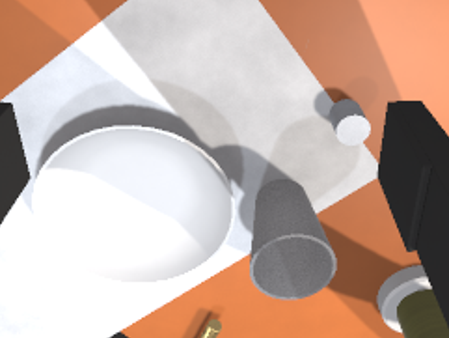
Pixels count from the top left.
**Question:** What is the true 3D distance from the cup at (293, 256) to the bowl at (133, 204) (centimeters)?
**Answer:** 16.3 cm

**Question:** What is the true 3D distance from the cap at (349, 122) to point (233, 40) (centimeters)?
**Answer:** 12.1 cm

**Question:** What is the true 3D distance from point (283, 320) to point (327, 212) (centimeters)?
**Answer:** 16.1 cm

**Question:** What is the true 3D distance from point (391, 266) to point (323, 12) (centimeters)?
**Answer:** 30.4 cm

**Question:** What is the true 3D distance from point (237, 139) to point (293, 120) (centimeters)?
**Answer:** 5.5 cm

**Question:** Report the depth value at point (237, 139). (in centimeters)
**Answer:** 46.3 cm

**Question:** Estimate the camera's range to point (293, 120). (in centimeters)
**Answer:** 45.2 cm

